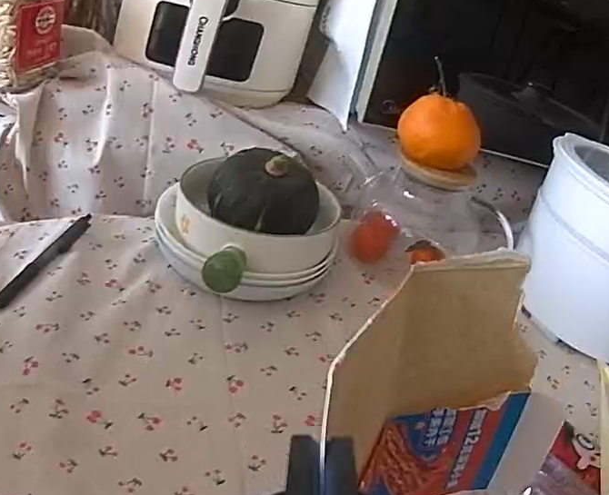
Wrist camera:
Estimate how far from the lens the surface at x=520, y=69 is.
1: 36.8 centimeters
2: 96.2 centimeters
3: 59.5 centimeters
3
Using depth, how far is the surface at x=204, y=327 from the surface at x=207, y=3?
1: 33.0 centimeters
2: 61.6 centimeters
1
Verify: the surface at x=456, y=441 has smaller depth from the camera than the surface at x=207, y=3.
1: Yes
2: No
1
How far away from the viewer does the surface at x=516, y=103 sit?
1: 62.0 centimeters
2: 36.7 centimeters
1
